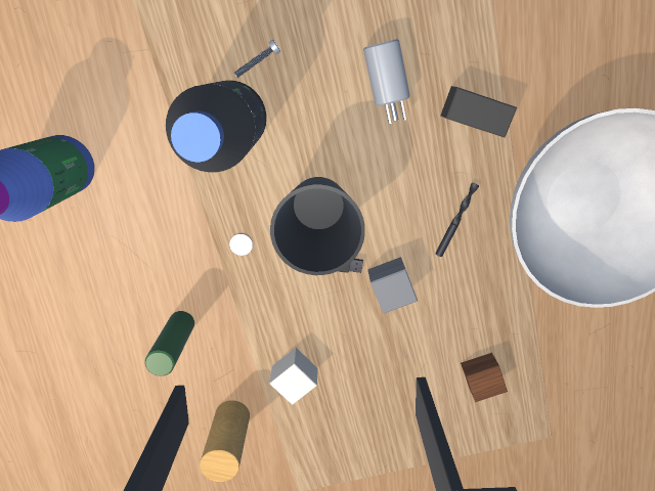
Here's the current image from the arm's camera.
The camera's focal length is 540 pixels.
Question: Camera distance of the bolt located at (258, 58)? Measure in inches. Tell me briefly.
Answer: 17.4 inches or so.

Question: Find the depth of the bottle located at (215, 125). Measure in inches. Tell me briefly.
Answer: It's 13.1 inches away.

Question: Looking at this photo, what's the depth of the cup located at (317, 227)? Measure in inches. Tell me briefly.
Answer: 19.4 inches, roughly.

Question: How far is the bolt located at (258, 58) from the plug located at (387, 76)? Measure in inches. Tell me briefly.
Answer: It comes to 4.2 inches.

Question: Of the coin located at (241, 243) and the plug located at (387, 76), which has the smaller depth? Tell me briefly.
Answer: The plug is nearer.

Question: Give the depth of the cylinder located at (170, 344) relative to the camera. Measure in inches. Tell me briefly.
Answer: I'd estimate 18.3 inches.

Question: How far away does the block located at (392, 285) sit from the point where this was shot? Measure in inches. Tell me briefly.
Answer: Around 18.9 inches.

